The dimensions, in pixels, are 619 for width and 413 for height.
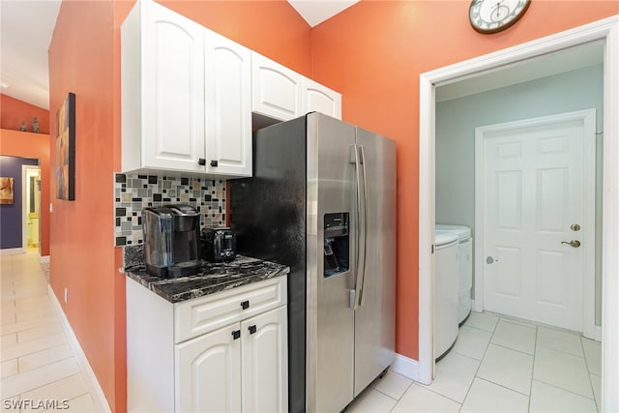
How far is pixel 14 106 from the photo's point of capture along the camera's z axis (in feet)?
17.9

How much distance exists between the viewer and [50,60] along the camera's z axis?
3.34 m

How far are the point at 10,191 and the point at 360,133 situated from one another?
8.04 metres

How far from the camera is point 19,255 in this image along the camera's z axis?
6020 mm

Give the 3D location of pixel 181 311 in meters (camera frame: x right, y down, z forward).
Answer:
(-0.52, 0.43, 1.11)

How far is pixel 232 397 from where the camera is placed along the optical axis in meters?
1.27

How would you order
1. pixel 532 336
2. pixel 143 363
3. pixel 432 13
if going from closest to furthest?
1. pixel 143 363
2. pixel 432 13
3. pixel 532 336

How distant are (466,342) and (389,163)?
6.19 ft

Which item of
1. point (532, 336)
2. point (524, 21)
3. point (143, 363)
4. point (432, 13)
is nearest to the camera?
point (143, 363)

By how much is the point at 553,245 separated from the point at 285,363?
120 inches

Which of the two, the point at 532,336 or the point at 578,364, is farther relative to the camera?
the point at 532,336

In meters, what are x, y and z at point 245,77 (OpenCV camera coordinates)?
(-0.40, -0.80, 1.71)

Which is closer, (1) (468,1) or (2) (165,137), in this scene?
(2) (165,137)

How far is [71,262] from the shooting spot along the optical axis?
2.39 metres

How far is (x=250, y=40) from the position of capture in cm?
215

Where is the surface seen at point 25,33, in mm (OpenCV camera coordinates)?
(-3297, -2011, 3180)

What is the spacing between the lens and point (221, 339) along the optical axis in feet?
4.05

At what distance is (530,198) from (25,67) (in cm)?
700

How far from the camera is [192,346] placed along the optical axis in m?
1.14

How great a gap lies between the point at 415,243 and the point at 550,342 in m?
1.82

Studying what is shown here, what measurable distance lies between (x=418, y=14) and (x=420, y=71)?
0.43 metres

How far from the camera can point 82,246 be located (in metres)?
2.03

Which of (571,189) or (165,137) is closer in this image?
(165,137)
